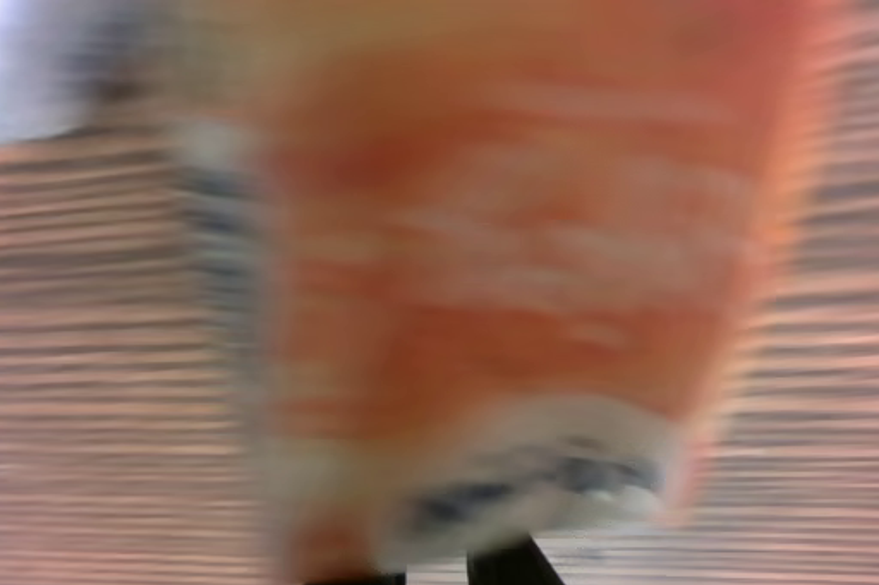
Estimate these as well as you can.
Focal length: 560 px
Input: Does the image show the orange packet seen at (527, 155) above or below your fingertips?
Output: Above
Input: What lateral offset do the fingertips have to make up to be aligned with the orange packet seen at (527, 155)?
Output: Right 1.2 centimetres
